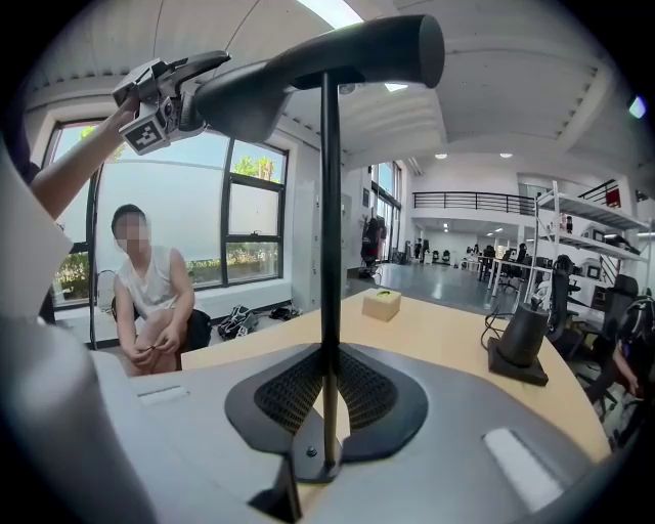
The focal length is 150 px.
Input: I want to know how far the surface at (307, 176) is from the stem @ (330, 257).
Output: A straight line from the surface at (307, 176) to the stem @ (330, 257) would be 269 cm long.
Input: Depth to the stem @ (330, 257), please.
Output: The stem @ (330, 257) sits 9 cm from the camera.
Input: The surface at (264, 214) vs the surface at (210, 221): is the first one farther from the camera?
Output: Yep.
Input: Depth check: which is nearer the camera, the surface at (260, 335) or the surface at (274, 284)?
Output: Between the surface at (260, 335) and the surface at (274, 284), the lens is nearest to the surface at (260, 335).
